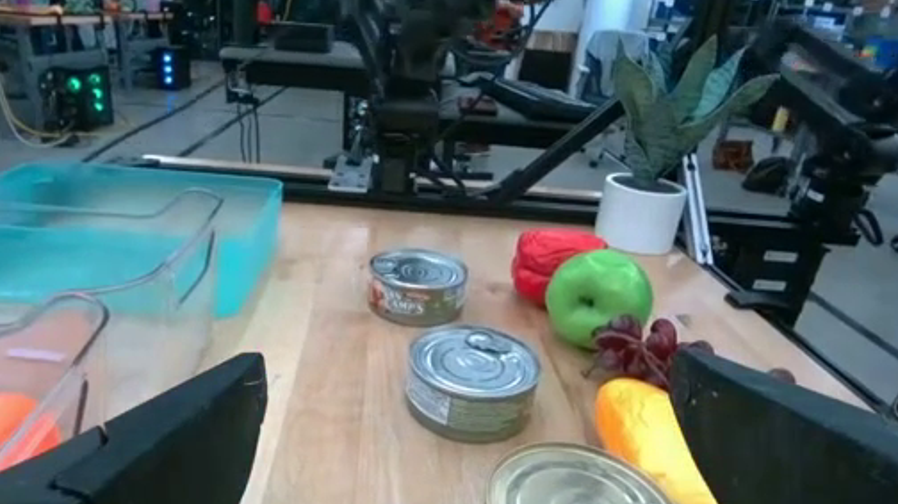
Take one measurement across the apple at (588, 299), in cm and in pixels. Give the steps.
Actual span ≈ 7.9 cm
Endpoints: (550, 319), (642, 272)
Apparent span = √((642 - 550)² + (319 - 272)²) = 103 px
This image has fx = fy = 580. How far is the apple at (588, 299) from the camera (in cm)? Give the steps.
Distance from the camera = focal length · actual span / apparent span = 580 · 7.9 / 103 = 44.5 cm
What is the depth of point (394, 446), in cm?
35.0
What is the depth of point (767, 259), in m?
0.814
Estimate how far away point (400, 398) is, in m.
0.395
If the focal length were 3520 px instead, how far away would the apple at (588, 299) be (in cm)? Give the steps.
Distance from the camera = focal length · actual span / apparent span = 3520 · 7.9 / 103 = 270.0 cm
